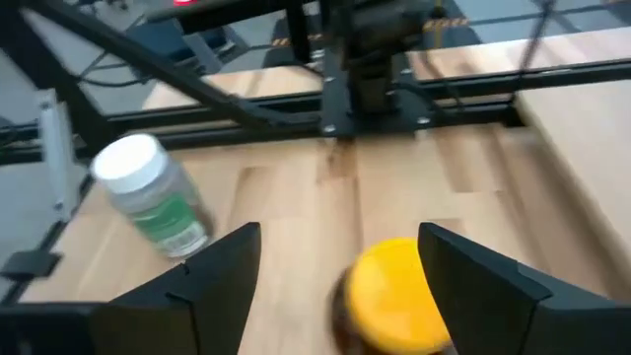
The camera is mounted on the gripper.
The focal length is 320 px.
If I'm looking through this camera, how far away is the spot at pixel 65,108?
A: 130 centimeters B: 57 centimeters C: 86 centimeters D: 38 centimeters
D
Check whether the distance from the camera to the spot at pixel 492,47 is below 23 centimeters.
A: No B: Yes
A
i need the depth for the spot at pixel 513,273
A: 5 centimeters B: 7 centimeters
B
For the spot at pixel 122,135 and the spot at pixel 116,46, which is farther from the camera?
A: the spot at pixel 116,46 B: the spot at pixel 122,135
B
Tell me if the spot at pixel 402,198 is nearer to the camera than 20 centimeters.
A: Yes B: No
B
